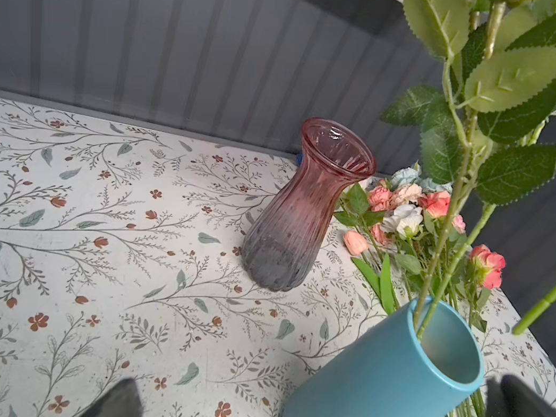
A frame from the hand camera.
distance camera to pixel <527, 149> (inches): 7.2
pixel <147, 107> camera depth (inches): 26.0
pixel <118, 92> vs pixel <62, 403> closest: pixel <62, 403>
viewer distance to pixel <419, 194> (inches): 27.3
